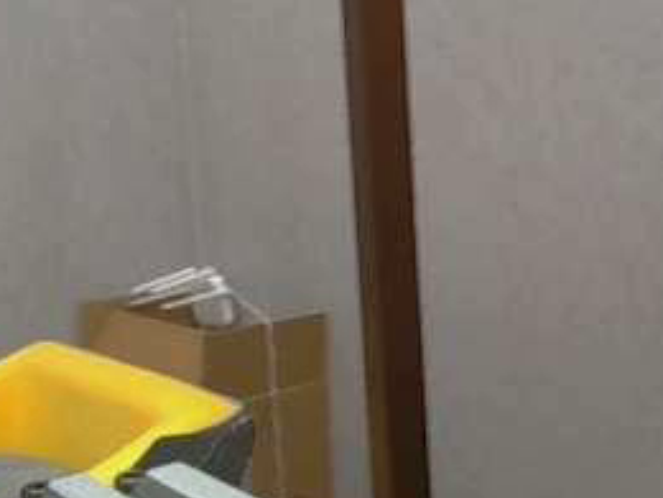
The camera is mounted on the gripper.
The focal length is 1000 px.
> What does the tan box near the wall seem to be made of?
Cardboard
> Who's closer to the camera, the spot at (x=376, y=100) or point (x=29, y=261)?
the spot at (x=376, y=100)
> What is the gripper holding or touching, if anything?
It doesn't appear to be holding anything that can be clearly seen.
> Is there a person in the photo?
No, there is no person in view.
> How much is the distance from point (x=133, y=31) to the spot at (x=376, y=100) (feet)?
approximately 5.6 feet
